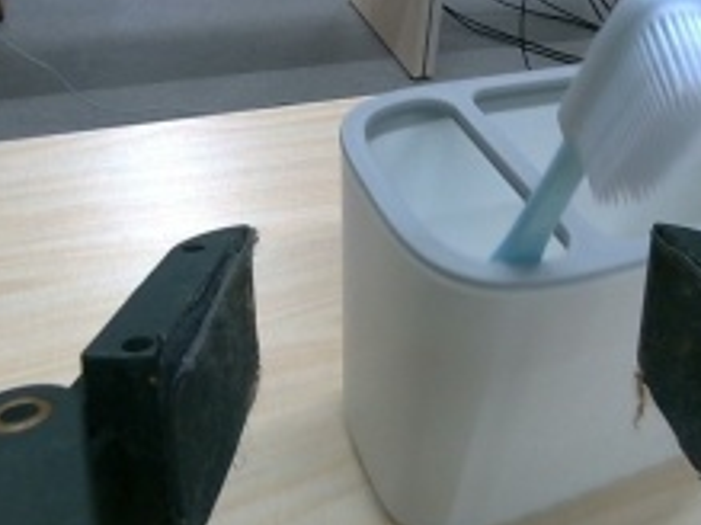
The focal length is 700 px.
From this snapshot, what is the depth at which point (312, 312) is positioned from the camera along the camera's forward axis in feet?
0.906

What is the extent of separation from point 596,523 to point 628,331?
0.293 feet

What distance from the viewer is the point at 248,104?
5.257ft

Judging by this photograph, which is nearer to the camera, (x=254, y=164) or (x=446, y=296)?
(x=446, y=296)

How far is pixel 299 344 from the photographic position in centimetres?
26.3

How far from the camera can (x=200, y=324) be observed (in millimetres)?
80

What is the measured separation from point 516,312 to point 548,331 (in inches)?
0.46

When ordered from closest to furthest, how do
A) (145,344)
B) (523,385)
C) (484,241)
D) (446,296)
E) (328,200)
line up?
(145,344), (446,296), (523,385), (484,241), (328,200)

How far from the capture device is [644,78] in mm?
103

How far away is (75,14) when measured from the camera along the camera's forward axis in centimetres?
191.5

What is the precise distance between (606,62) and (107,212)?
10.05 inches

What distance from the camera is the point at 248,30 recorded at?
1892 millimetres

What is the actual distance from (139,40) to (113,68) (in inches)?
6.25

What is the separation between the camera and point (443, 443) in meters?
0.170

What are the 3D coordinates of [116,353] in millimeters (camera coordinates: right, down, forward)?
(-23, 9, 70)

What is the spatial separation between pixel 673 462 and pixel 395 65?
5.461 ft

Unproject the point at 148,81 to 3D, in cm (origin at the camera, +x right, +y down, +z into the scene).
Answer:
(-47.4, -43.0, 165.7)

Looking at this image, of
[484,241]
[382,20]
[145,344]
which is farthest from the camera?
[382,20]

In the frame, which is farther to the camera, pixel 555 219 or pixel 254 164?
pixel 254 164

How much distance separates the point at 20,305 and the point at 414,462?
0.565 ft

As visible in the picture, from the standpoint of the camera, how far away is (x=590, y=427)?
0.180 m

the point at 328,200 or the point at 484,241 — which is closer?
the point at 484,241

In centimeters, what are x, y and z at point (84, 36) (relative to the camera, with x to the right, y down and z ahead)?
(-68.7, -58.8, 182.0)
